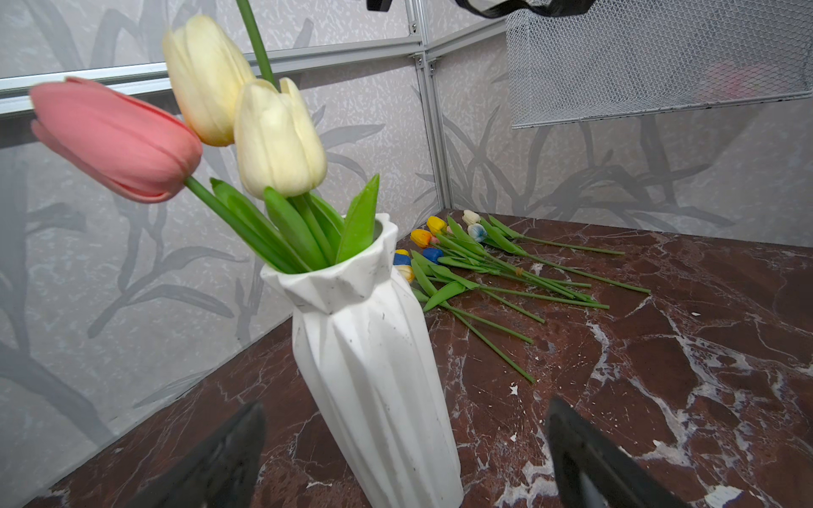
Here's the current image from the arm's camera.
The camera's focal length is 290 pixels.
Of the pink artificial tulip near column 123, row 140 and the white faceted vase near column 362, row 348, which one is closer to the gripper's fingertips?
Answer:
The white faceted vase.
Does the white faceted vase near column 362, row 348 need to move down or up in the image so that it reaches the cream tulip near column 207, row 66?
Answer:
Up.
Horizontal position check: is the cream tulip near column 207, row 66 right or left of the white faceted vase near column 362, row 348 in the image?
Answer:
Left.
